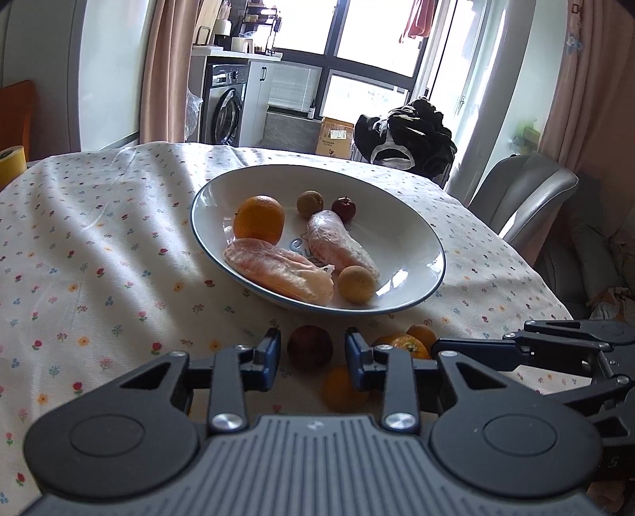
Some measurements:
Now determine: the flowered tablecloth located at x=99, y=254 or the white blue-rimmed bowl located at x=401, y=222, which is farther from the camera?
Answer:
the white blue-rimmed bowl
need width of the small dark-red round fruit located at x=310, y=345
Answer:
26 mm
Need depth of the small dark-red round fruit located at x=310, y=345 from the camera.
Answer:
157 mm
